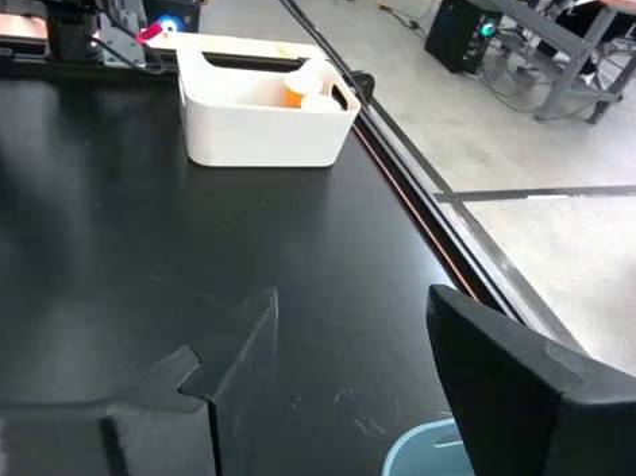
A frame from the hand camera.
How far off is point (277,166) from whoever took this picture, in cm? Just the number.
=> 51.4
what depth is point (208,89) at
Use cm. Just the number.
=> 54.2
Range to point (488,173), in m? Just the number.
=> 2.404
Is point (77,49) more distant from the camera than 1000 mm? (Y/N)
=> N.
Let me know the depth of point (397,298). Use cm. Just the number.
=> 41.1
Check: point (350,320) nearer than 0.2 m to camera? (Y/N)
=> N.
